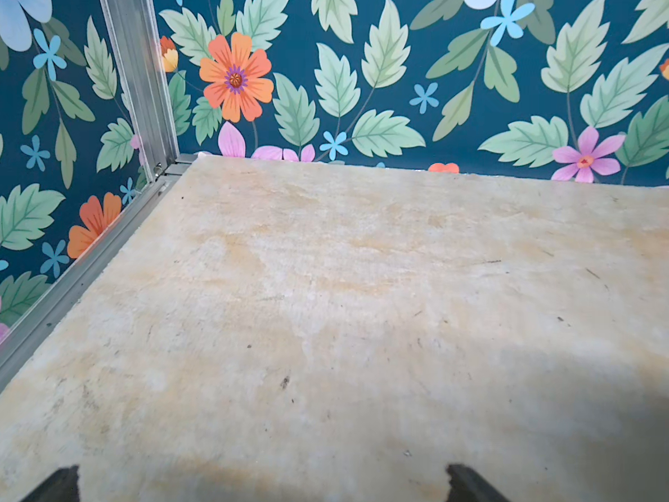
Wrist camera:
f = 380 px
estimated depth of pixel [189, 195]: 37.8 cm
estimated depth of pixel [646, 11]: 36.3 cm
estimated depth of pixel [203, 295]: 26.5 cm
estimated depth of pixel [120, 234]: 36.5 cm
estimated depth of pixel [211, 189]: 38.9 cm
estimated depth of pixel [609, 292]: 30.1 cm
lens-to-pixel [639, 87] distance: 39.1 cm
